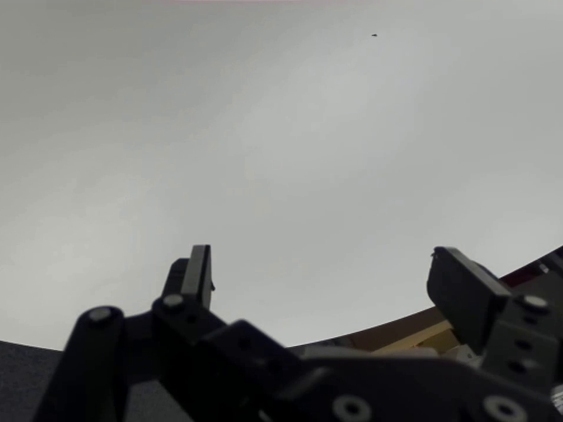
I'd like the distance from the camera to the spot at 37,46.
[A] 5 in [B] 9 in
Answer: B
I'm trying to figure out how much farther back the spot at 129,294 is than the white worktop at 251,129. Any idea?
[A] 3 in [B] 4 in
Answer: B
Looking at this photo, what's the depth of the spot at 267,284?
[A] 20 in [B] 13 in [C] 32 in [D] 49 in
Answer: A
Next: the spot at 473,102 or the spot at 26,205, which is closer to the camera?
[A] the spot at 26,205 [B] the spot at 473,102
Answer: A
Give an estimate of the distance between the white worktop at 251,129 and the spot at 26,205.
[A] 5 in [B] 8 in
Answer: B
